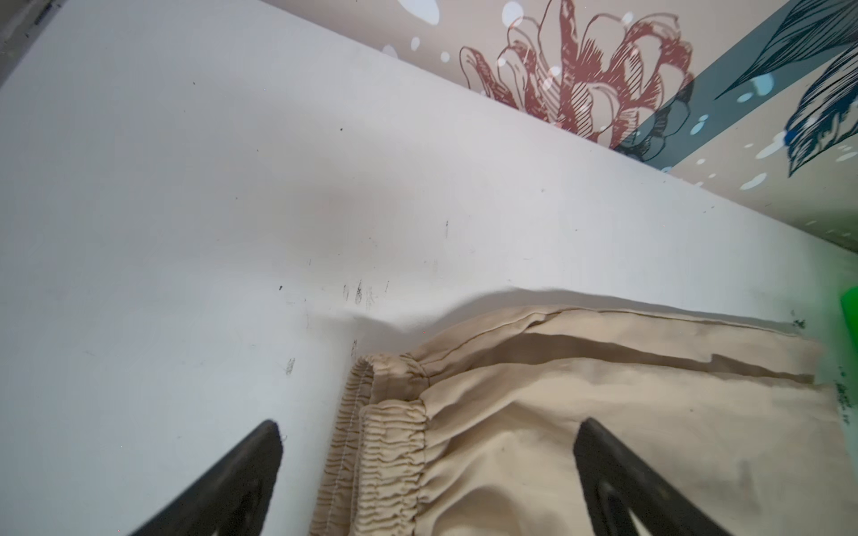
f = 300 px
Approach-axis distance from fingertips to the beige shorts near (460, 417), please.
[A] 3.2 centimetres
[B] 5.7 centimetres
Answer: B
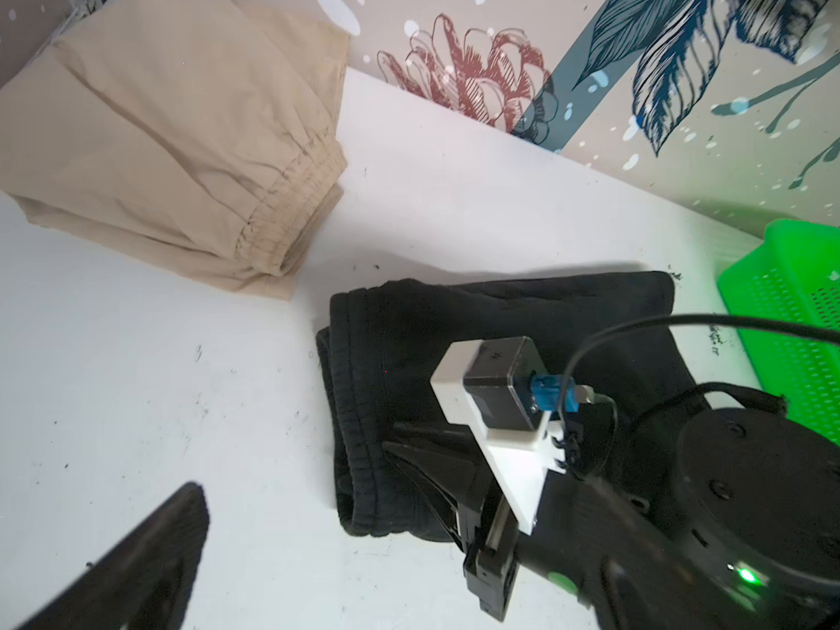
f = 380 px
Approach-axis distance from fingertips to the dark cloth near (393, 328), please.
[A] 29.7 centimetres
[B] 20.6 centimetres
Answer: B
